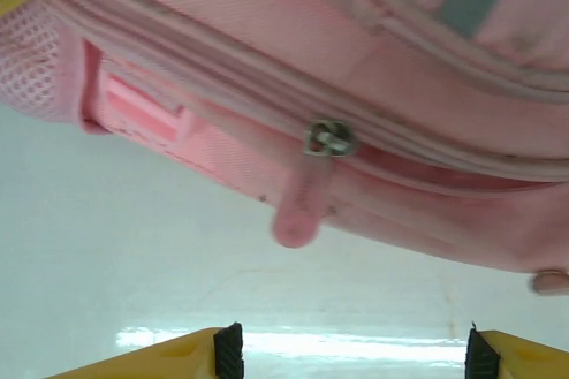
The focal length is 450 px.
**Question:** to get to the metal zip slider, which way does the gripper go and how far on each axis
A: left: 0.7 cm, up: 3.2 cm, forward: 4.3 cm B: left: 0.7 cm, down: 3.2 cm, forward: 4.3 cm
**Answer:** A: left: 0.7 cm, up: 3.2 cm, forward: 4.3 cm

